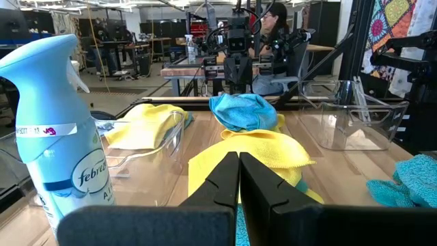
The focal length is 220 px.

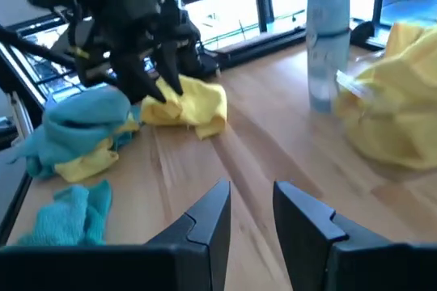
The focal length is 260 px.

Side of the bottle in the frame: right.
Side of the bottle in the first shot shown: left.
